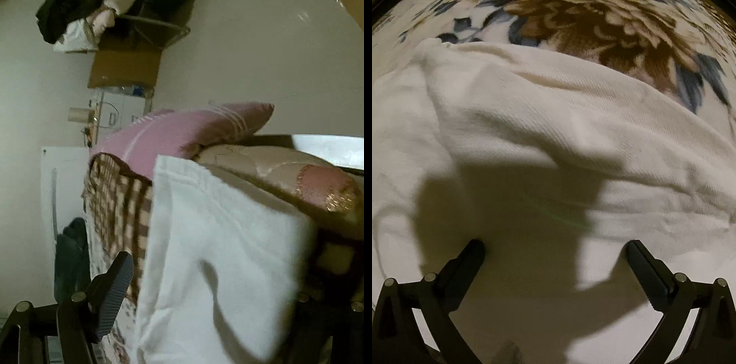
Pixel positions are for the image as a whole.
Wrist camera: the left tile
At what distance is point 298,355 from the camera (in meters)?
0.038

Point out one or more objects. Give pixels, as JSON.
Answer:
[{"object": "pink pillow", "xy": [188, 130]}, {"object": "long white strip", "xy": [224, 259]}]

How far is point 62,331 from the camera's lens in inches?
1.85

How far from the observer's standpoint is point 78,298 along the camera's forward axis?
68 mm

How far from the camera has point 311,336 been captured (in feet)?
0.145

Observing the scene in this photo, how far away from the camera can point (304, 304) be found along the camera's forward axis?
0.203 ft
